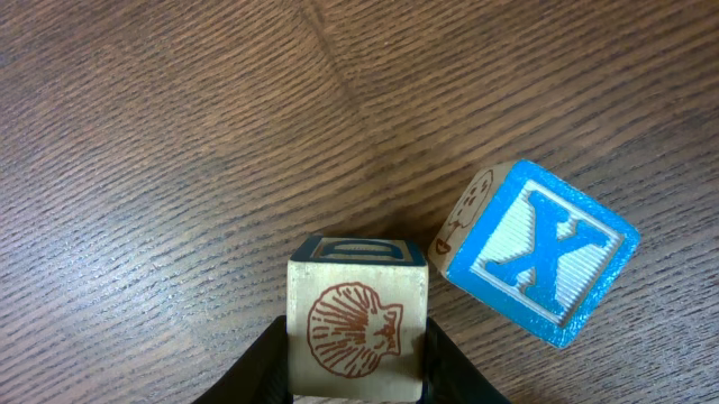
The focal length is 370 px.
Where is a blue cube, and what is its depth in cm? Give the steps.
Position in the image: (533, 247)
Endpoints: (494, 308), (571, 186)
Size in pixels = √((571 − 494)² + (308 − 186)²) = 144 px
Actual size ≈ 2.9 cm
Depth = focal length × actual size / size in pixels = 370 × 2.9 / 144 = 7.5 cm
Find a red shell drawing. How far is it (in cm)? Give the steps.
Position in the image: (353, 324)
Endpoints: (351, 377), (357, 282)
Size in pixels = √((357 − 351)² + (377 − 282)²) = 95 px
Actual size ≈ 2.1 cm
Depth = focal length × actual size / size in pixels = 370 × 2.1 / 95 = 8.2 cm
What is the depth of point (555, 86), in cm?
10.2
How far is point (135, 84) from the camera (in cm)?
11.2
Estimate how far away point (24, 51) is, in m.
0.115
